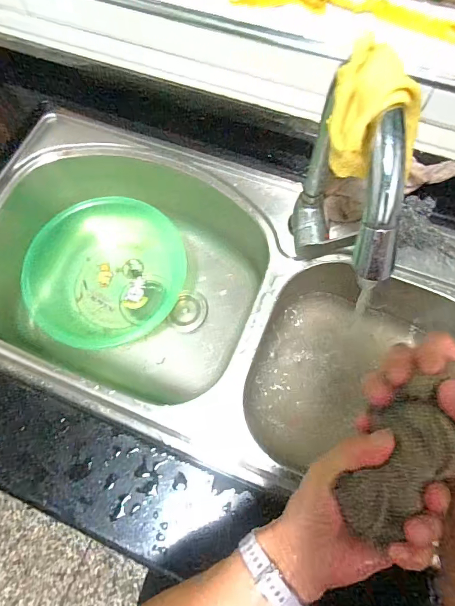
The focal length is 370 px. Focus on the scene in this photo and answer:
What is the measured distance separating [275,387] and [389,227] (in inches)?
16.03

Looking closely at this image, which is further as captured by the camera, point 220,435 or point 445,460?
point 220,435

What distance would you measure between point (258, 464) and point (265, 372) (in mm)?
170

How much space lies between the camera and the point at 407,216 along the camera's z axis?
509mm

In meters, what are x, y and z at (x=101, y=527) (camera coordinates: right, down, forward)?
(-0.145, 0.258, 0.427)

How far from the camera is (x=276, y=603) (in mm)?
270

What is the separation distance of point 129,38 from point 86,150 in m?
0.186

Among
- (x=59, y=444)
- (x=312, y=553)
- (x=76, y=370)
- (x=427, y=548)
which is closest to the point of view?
(x=427, y=548)

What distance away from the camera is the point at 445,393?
266mm

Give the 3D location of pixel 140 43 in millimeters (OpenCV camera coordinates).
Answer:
(-136, -403, 577)

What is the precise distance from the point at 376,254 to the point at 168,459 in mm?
343

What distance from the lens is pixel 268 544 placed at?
0.293 meters

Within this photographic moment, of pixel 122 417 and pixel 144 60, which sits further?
pixel 144 60

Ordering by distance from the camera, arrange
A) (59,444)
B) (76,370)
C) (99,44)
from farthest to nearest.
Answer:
(76,370)
(99,44)
(59,444)

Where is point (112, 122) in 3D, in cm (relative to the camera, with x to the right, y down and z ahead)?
(-20.0, -31.4, 64.5)

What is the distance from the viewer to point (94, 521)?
16.93 inches

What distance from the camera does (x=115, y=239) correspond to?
2.499ft

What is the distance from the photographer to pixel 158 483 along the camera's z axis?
442 millimetres

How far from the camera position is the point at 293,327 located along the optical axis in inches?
25.33

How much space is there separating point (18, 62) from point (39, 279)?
0.371 metres

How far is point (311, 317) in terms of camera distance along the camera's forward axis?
2.129 ft

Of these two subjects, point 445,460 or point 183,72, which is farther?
point 183,72

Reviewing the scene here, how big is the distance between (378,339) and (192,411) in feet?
1.117
